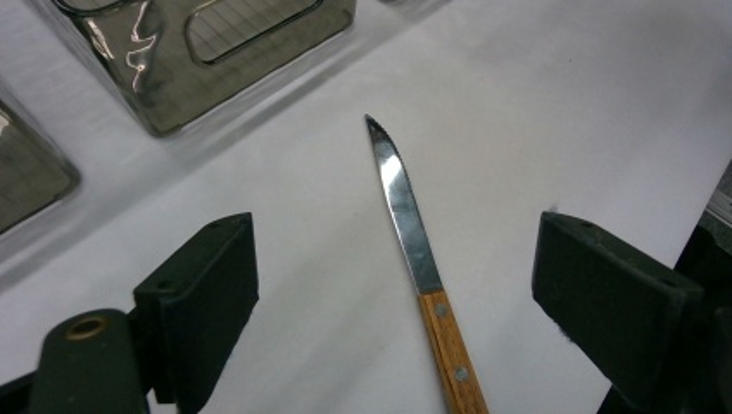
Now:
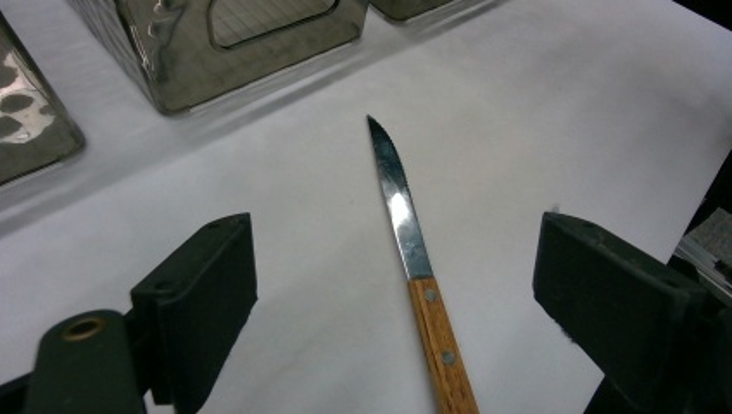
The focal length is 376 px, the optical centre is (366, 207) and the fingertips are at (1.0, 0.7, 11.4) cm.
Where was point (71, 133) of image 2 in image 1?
[63, 169]
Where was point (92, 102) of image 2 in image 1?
[81, 130]
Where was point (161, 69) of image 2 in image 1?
[145, 96]
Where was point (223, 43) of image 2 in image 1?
[205, 59]
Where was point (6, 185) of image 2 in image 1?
[7, 231]
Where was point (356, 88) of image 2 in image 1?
[352, 84]
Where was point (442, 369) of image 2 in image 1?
[456, 385]
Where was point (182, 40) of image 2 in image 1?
[163, 63]
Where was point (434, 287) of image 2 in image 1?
[444, 300]
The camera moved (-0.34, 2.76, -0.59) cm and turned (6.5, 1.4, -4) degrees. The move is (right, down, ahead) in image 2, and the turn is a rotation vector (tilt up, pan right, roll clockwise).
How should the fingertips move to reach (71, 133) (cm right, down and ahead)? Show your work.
In image 1: (63, 169)
Lens distortion: small
With the camera's turn undone = (63, 169) rotated by (-6.5, -1.4, 4) degrees = (52, 190)
Disparity in y = 190 - 133 = 57 px
Pixels from centre = 190 - 207 = -17 px
Depth = (focal length · move down - pixels from centre · move ahead) / disparity = (376 · 2.76 - (-17) · (-0.59)) / 57 = (1037.76 - 10.03) / 57 = 1027.73 / 57 = 18.0 cm
Right of the camera = (x - centre x) · depth / focal length = (71 - 366) · 18.0 / 376 = -14.1 cm
Down from the camera = (y - centre y) · depth / focal length = (133 - 207) · 18.0 / 376 = -3.5 cm
Offset = (right, down, depth) - fingertips = (-14.1, -3.5, 18.0) - (1.0, 0.7, 11.4) = (-15.1, -4.2, 6.6) cm
Between the fingers? no
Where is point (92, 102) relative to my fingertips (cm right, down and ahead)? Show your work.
In image 1: (81, 130)
Lens distortion: small
With the camera's turn undone = (81, 130) rotated by (-6.5, -1.4, 4) degrees = (77, 153)
Disparity in y = 153 - 102 = 51 px
Pixels from centre = 153 - 207 = -54 px
Depth = (focal length · move down - pixels from centre · move ahead) / disparity = (376 · 2.76 - (-54) · (-0.59)) / 51 = (1037.76 - 31.86) / 51 = 1005.9 / 51 = 19.7 cm
Right of the camera ≈ -14.5 cm
Down from the camera ≈ -5.6 cm
Offset = (right, down, depth) - fingertips = (-14.5, -5.6, 19.7) - (1.0, 0.7, 11.4) = (-15.5, -6.3, 8.3) cm
Between the fingers? no
